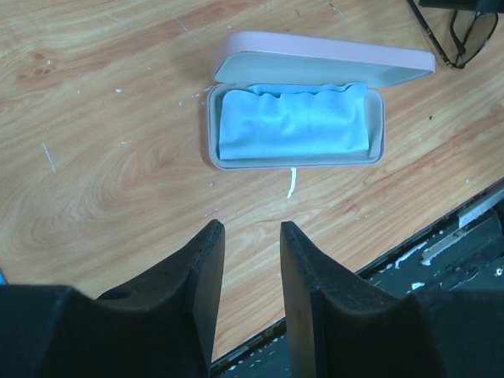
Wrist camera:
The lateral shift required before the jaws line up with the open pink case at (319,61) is 4.2 centimeters right.
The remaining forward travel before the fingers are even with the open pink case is 13.3 centimeters.
